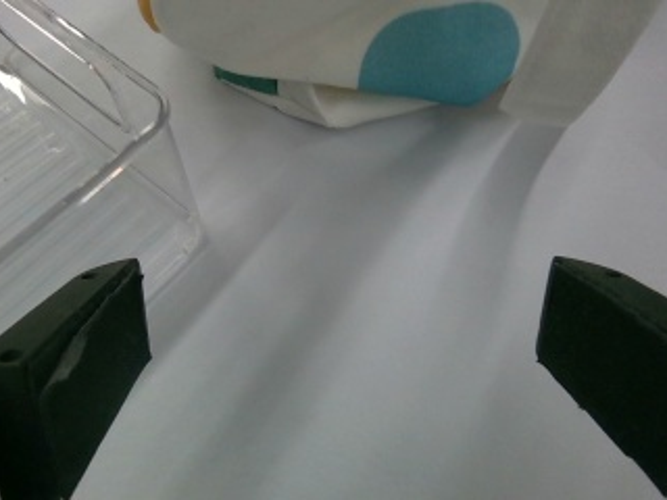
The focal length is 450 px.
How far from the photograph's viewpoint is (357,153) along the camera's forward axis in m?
0.215

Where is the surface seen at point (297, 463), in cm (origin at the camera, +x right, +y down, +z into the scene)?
(-1.3, 7.4, 15.6)

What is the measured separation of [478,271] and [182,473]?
0.138 meters

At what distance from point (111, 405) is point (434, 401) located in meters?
0.124

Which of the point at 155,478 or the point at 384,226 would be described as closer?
the point at 155,478

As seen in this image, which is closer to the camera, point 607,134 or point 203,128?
point 203,128

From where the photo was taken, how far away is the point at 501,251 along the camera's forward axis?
0.201 m

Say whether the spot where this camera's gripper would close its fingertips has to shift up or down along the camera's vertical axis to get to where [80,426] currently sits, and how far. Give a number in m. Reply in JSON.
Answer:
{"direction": "down", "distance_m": 0.020}

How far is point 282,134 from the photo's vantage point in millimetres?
215

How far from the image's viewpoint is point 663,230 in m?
0.215

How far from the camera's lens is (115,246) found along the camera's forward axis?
18.0 cm

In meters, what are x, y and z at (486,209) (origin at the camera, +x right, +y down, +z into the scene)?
(0.068, -0.018, 0.209)

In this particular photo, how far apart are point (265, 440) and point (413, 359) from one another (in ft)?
0.206

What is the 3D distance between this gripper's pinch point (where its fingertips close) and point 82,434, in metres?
0.065

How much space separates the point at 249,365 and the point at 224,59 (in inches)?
4.57

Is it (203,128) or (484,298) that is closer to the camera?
(484,298)

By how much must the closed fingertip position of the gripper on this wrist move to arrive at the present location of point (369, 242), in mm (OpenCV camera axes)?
(15, -11, 81)

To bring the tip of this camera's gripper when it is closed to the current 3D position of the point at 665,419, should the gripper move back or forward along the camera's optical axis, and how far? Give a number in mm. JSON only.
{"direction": "back", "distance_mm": 43}

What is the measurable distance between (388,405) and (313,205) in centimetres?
8.8

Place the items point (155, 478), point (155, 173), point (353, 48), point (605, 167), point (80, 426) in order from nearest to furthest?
point (80, 426) < point (155, 478) < point (353, 48) < point (155, 173) < point (605, 167)

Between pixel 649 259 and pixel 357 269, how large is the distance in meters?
0.129

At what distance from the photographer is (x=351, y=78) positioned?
18.4 cm

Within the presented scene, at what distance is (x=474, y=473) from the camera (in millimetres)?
161

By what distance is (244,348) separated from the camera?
170 mm

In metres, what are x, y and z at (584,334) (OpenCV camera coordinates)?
(0.046, 0.015, 0.086)

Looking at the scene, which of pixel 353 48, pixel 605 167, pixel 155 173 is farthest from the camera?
pixel 605 167

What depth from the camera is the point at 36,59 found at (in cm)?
22.0
